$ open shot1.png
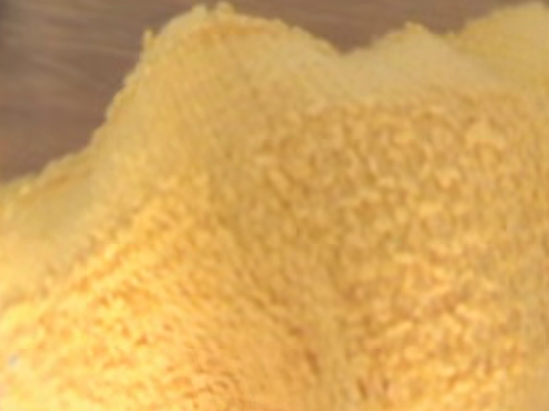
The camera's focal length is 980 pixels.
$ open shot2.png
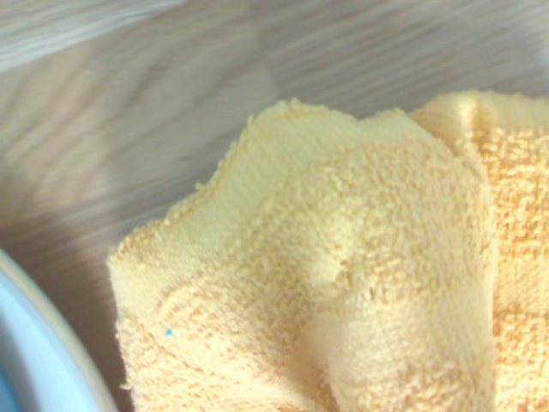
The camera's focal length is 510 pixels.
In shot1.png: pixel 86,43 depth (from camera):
17.6 centimetres.
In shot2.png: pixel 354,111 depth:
16.2 centimetres.
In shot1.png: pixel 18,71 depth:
17.4 centimetres.
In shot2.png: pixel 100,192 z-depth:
17.1 centimetres.
